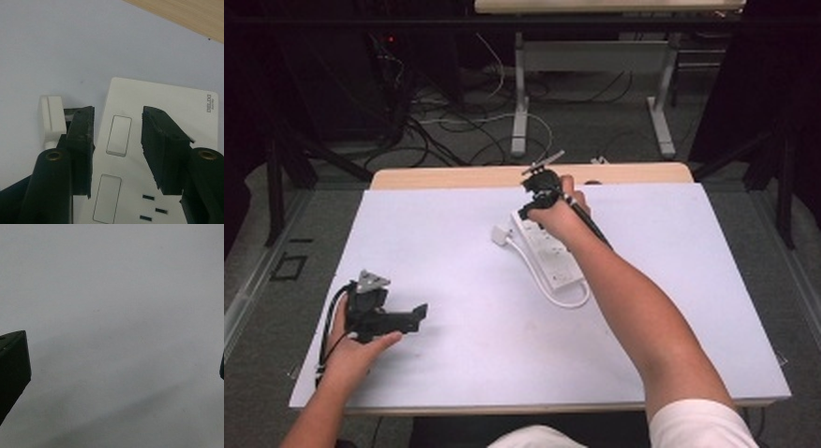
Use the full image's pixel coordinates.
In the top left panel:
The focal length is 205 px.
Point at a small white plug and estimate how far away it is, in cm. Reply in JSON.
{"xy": [51, 117], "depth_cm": 14.9}
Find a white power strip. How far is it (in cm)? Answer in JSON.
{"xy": [164, 103], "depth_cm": 15.5}
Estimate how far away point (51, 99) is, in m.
0.154
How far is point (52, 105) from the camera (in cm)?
15.3
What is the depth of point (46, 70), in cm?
20.4
